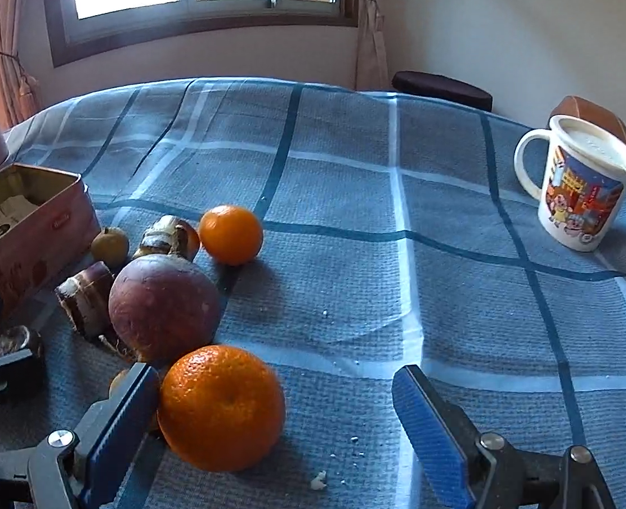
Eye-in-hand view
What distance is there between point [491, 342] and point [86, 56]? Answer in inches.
51.6 in
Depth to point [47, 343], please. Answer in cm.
14.3 cm
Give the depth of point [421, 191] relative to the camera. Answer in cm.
28.1 cm
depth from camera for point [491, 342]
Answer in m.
0.168 m
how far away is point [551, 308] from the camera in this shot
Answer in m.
0.191 m
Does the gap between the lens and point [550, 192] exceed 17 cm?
Yes
